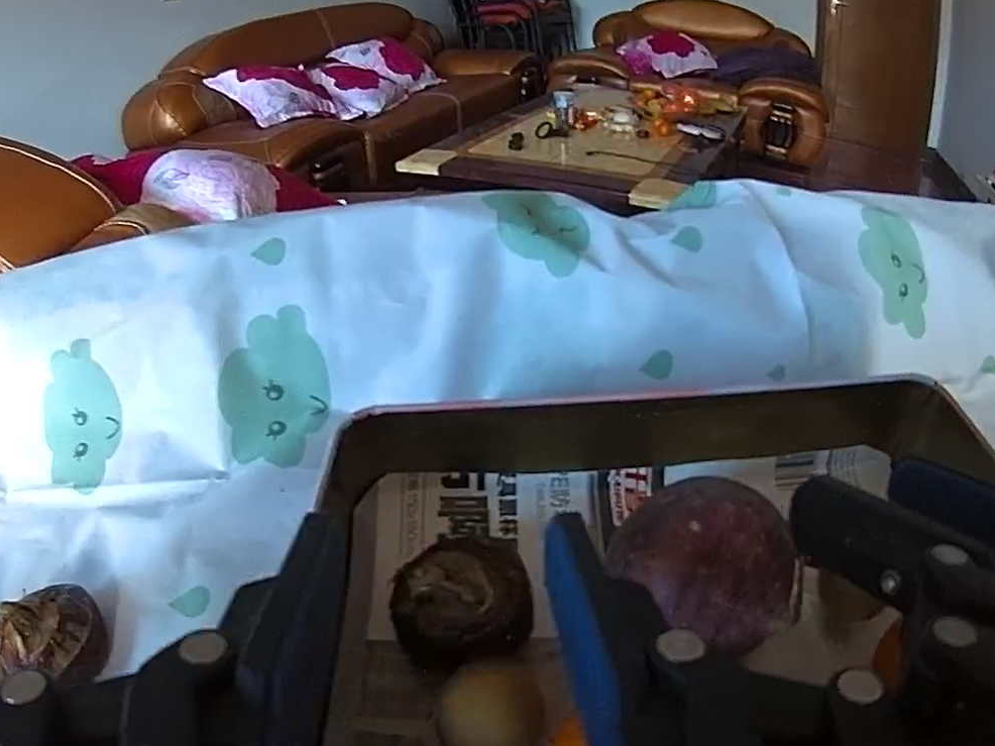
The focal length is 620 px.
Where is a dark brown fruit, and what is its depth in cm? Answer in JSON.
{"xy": [459, 599], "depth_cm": 14.8}
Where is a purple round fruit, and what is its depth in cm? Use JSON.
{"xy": [711, 553], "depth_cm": 12.3}
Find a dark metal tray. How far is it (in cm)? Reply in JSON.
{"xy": [348, 462], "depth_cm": 17.4}
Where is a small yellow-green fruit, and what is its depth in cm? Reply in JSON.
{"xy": [489, 715], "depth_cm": 12.7}
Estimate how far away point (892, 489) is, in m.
0.131
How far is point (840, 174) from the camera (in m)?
2.787
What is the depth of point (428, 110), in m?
2.466
